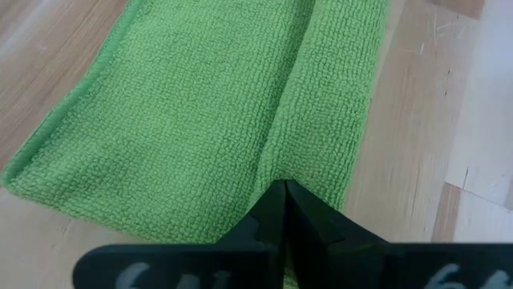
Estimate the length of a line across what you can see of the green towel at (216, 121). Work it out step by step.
True size ≈ 13.4 cm
Edge pixels: (44, 121), (365, 121)
Size in pixels = 365 − 44 = 321 px
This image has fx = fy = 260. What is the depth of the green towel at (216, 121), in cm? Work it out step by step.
Depth = focal length × true size / size in pixels = 260 × 13.4 / 321 = 10.9 cm
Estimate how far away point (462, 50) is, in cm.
13.8
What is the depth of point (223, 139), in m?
0.11
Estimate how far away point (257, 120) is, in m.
0.11
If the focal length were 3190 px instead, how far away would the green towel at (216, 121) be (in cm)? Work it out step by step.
Depth = focal length × true size / size in pixels = 3190 × 13.4 / 321 = 133.2 cm
